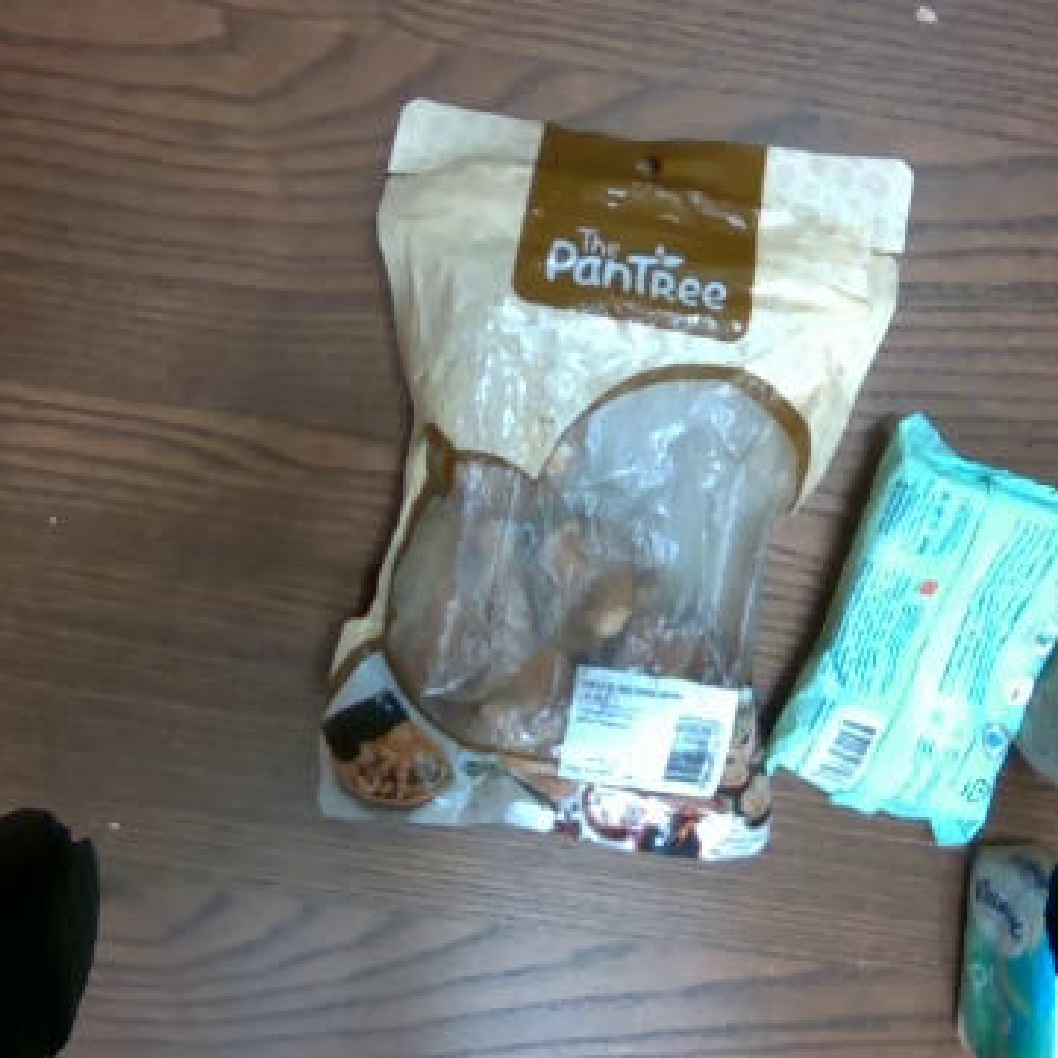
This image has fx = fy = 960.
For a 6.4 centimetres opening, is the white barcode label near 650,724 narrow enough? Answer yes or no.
Yes.
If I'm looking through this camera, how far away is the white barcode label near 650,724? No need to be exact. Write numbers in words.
Twenty-eight centimetres.
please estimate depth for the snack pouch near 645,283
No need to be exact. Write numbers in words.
Twenty-seven centimetres.
